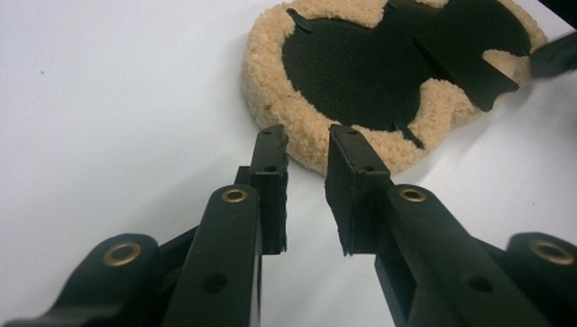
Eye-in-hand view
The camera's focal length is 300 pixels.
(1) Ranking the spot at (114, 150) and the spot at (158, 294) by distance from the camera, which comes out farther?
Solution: the spot at (114, 150)
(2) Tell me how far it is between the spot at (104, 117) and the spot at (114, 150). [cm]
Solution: approximately 2.0 centimetres
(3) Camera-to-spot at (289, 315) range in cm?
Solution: approximately 13.0 centimetres
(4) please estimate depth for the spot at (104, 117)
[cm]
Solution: approximately 14.8 centimetres
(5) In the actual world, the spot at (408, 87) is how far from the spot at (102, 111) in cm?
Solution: approximately 18.0 centimetres
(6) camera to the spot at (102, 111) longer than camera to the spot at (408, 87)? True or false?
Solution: false
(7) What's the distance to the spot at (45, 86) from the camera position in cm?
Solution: approximately 14.7 centimetres
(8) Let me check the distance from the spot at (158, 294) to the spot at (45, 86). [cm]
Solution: approximately 14.4 centimetres
